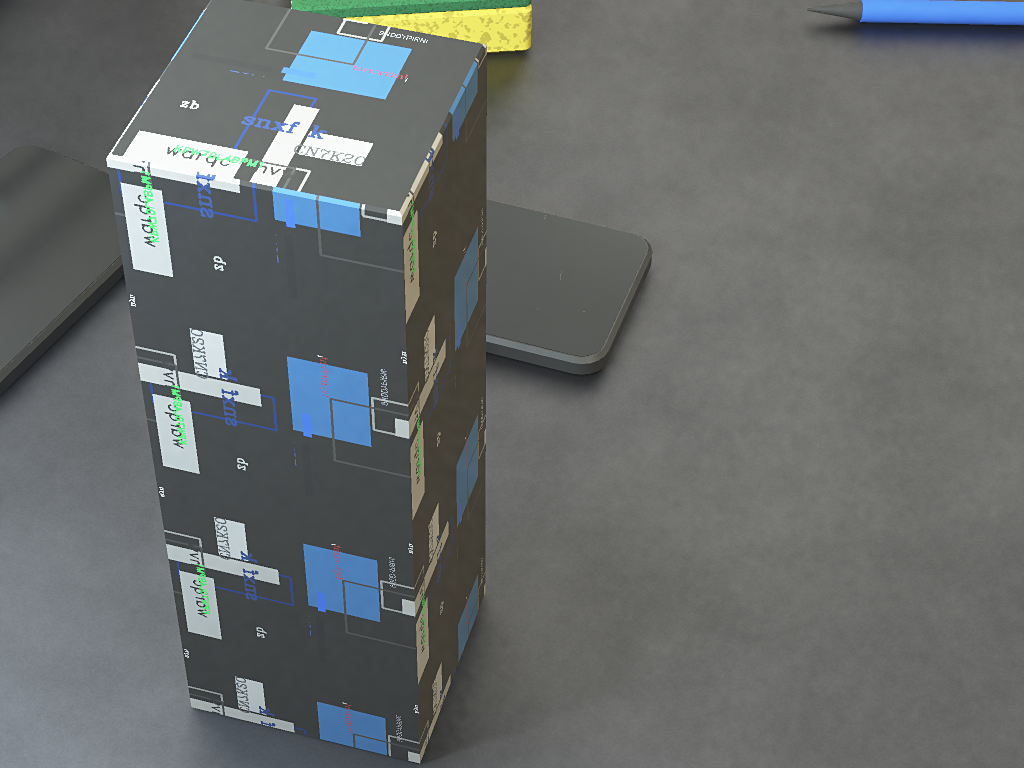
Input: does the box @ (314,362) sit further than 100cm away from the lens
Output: No
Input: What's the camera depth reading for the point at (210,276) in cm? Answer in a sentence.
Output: From the lens, the point at (210,276) is about 51.1cm away.
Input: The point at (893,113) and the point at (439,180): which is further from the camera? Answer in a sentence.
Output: Checking the point at (893,113) against the point at (439,180), the farther from the camera turns out to be the point at (893,113).
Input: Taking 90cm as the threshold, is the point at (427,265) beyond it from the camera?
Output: No
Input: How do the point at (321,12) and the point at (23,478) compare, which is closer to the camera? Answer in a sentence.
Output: When the point at (321,12) and the point at (23,478) are compared by distance to the camera, the closer is the point at (23,478).
